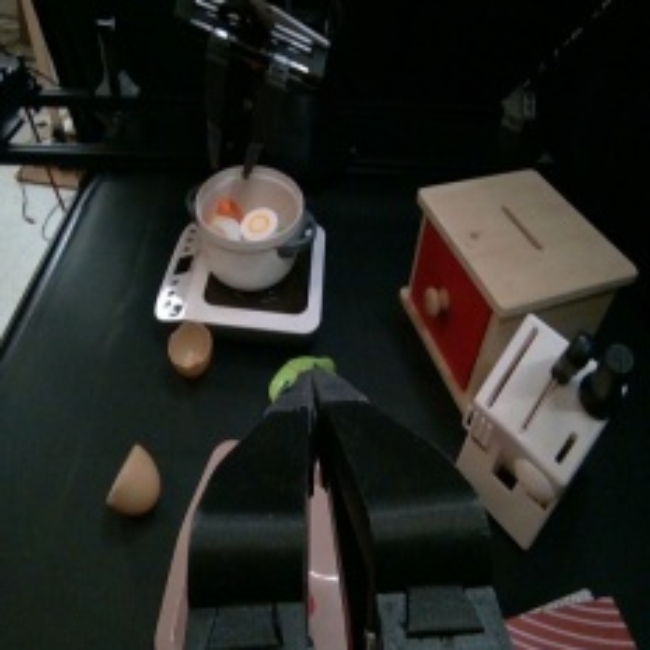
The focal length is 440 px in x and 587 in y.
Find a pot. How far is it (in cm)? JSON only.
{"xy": [259, 264], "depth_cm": 45.8}
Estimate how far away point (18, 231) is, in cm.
177.1
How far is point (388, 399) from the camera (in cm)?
43.1
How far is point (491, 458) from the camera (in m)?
0.33
